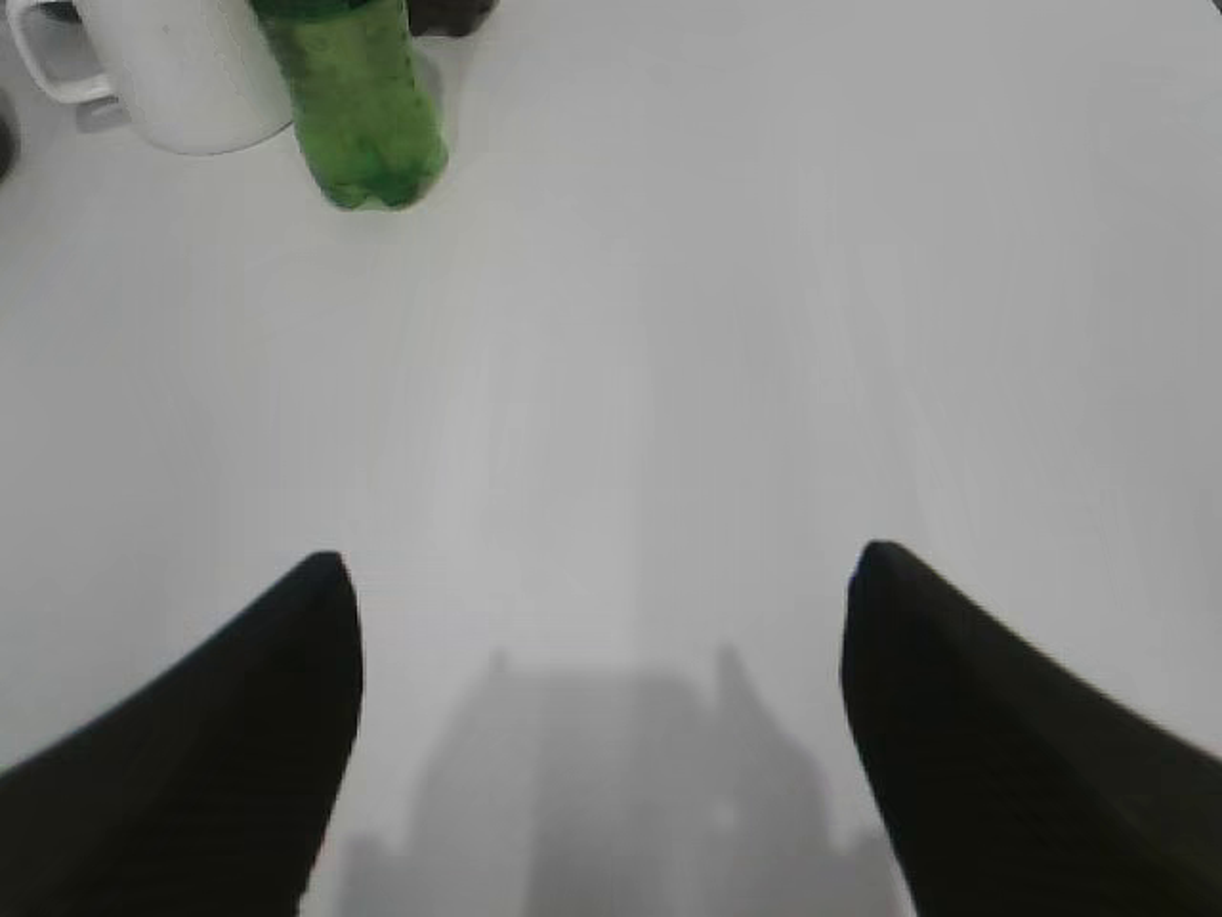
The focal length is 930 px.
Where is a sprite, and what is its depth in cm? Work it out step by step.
Pixel: (359, 106)
Edge pixels: (292, 114), (417, 77)
Apparent size = sqrt((417 - 292)^2 + (114 - 77)^2) = 130 px
Physical size ≈ 5.0 cm
Depth = focal length * physical size / apparent size = 930 * 5.0 / 130 = 35.8 cm
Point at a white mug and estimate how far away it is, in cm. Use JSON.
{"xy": [182, 73], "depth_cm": 39.7}
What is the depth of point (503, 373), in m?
0.345
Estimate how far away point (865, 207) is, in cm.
38.1
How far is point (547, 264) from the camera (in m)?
0.375
